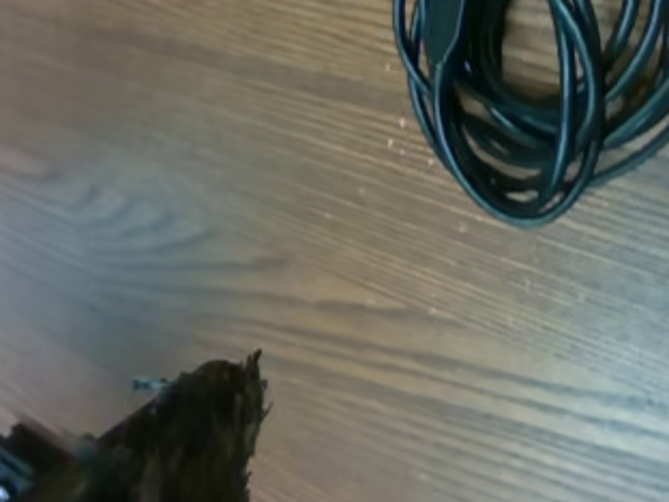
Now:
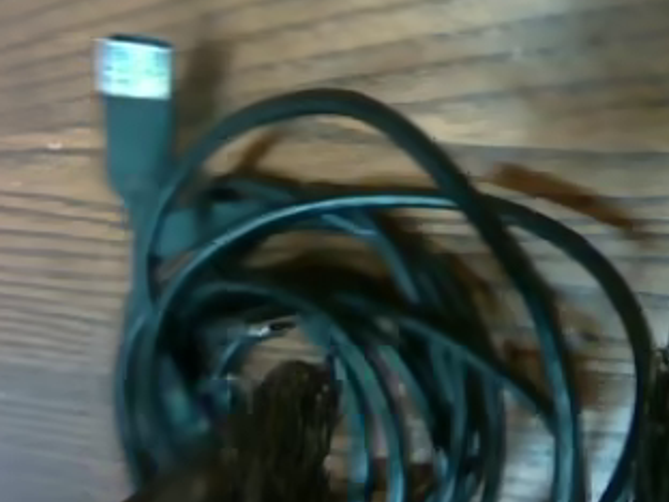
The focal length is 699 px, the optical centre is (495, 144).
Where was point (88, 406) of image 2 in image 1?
[323, 99]
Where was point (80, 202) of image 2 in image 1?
out of view
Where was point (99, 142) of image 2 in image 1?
out of view
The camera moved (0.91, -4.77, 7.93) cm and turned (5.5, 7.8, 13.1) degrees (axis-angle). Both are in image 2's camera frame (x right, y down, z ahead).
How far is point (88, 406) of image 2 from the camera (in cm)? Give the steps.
Match in image 1: (323, 99)
Lens distortion: small
Corrected for the turn = (323, 99) rotated by (-5.5, -7.8, -13.1) degrees = (220, 218)
Parallax in y = 218 - 406 = -188 px
Pixels from centre = 218 - 144 = 74 px
Depth = (focal length × move down - pixels from centre × move ahead) / parallax = (699 × (-4.77) - 74 × 7.93) / (-188) = (-3334.23 - 586.82) / (-188) = -3921.05 / (-188) = 20.9 cm
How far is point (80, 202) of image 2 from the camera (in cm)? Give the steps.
Match in image 1: out of view, so can't triangulate
Depth ≈ 19.2 cm
